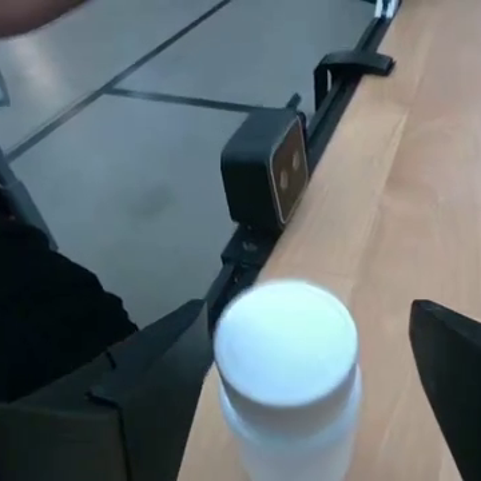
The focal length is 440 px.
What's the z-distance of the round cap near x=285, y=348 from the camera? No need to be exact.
4in
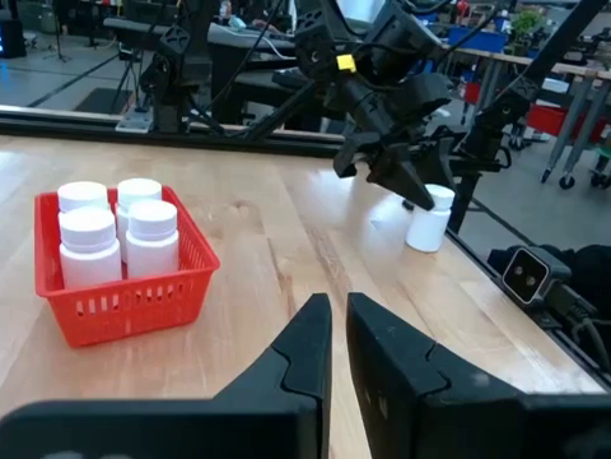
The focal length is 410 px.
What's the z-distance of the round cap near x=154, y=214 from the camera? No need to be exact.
12in
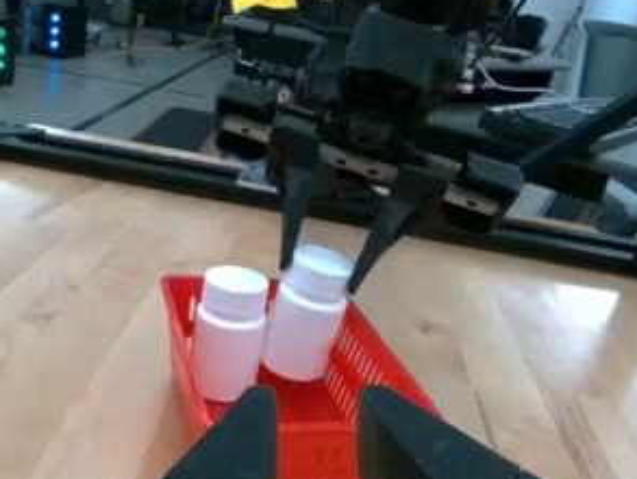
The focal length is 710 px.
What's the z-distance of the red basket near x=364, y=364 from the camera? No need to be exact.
15in
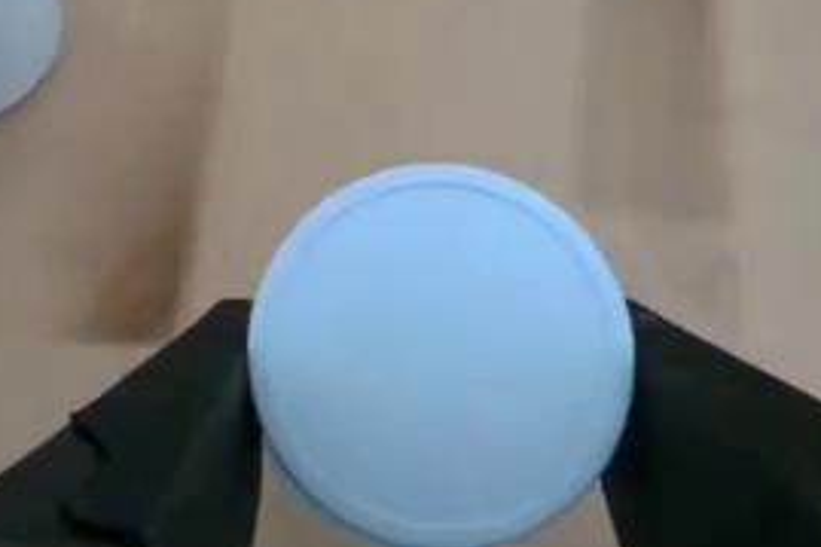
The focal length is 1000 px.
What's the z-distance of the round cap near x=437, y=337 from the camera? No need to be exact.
4in
